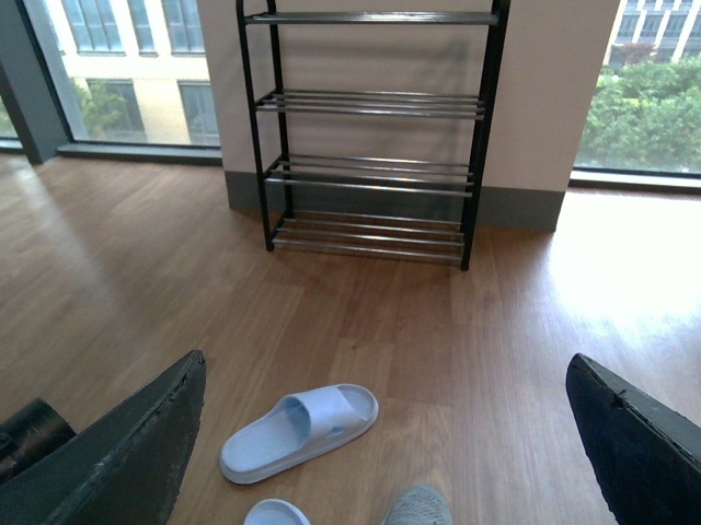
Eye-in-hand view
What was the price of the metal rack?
The photo cannot tell.
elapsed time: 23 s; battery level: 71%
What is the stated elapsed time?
23 s
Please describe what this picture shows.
The picture shows a room with a wooden-looking floor, a tall empty rack against a wall between windows, some light-coloured footwear on the floor, and dark gripper parts at the lower edges.
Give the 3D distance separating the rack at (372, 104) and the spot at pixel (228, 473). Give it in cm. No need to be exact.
Roughly 91 cm.
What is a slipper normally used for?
It is normally worn on the foot for comfort, especially indoors.
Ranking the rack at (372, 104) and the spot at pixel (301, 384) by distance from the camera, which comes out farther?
The rack at (372, 104).
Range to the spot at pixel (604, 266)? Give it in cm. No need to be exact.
Roughly 106 cm.
